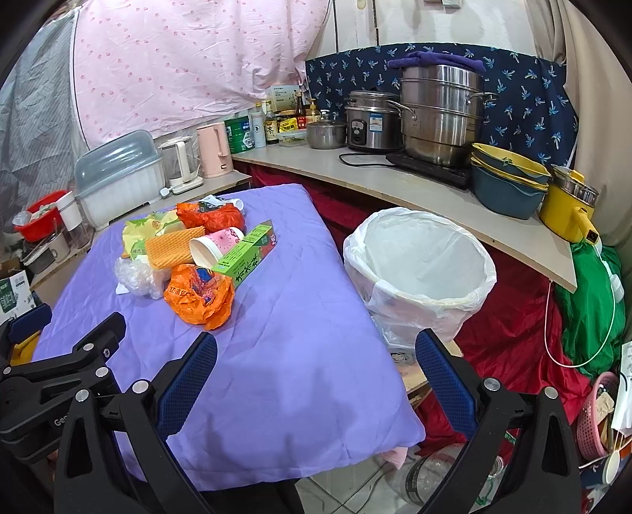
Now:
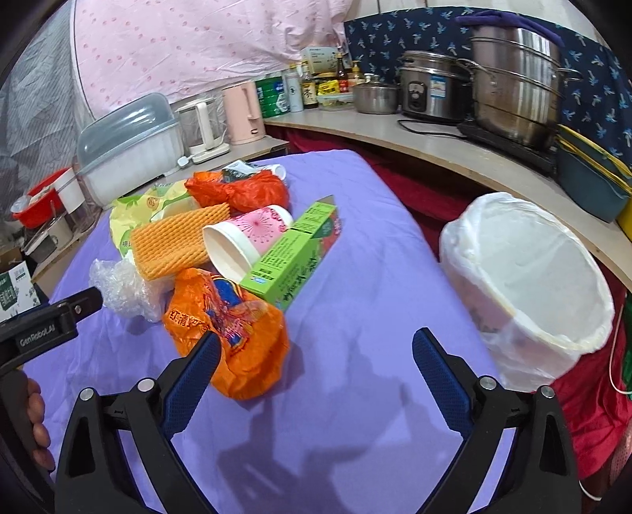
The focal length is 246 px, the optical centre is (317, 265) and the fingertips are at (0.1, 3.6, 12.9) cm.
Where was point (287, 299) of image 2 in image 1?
[238, 280]
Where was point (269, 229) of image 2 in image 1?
[228, 241]
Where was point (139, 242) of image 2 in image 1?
[151, 247]
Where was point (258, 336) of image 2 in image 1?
[220, 292]
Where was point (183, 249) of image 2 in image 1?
[177, 253]
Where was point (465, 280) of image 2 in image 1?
[352, 267]
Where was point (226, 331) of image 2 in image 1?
[203, 296]
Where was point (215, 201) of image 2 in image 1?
[195, 224]
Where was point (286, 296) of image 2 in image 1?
[237, 278]
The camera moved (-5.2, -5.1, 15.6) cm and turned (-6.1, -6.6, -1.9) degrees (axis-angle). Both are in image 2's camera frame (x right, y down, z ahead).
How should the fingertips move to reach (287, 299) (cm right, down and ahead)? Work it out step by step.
Match in image 1: (238, 280)
Lens distortion: small
Corrected for the turn = (238, 280) rotated by (6.1, 6.6, 1.9) degrees = (268, 252)
Shift in y = 252 − 299 = -47 px
Pixels from centre = 252 − 265 = -13 px
Depth = (focal length × move down − pixels from centre × move ahead) / shift = (246 × (-5.1) − (-13) × 15.6) / (-47) = (-1254.6 − (-202.8)) / (-47) = -1051.8 / (-47) = 22.4 cm
Right of the camera = (x − centre x) × depth / focal length = (287 − 317) × 22.4 / 246 = -2.7 cm
Down from the camera = (y − centre y) × depth / focal length = (299 − 265) × 22.4 / 246 = 3.1 cm
Offset = (right, down, depth) − fingertips = (-2.7, 3.1, 22.4) − (0.1, 3.6, 12.9) = (-2.8, -0.5, 9.5) cm
Would closing now pinch that exact spot? no
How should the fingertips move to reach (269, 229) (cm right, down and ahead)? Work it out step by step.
Match in image 1: (228, 241)
Lens distortion: too large to triangulate
Depth ≈ 24.8 cm
Right of the camera ≈ -5.0 cm
Down from the camera ≈ -3.8 cm
Offset = (right, down, depth) − fingertips = (-5.0, -3.8, 24.8) − (0.1, 3.6, 12.9) = (-5.1, -7.4, 11.9) cm
Would closing now pinch that exact spot? no
